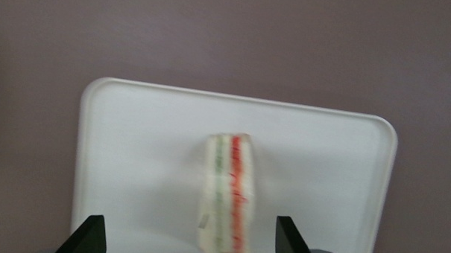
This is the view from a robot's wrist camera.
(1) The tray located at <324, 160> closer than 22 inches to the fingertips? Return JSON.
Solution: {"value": true}
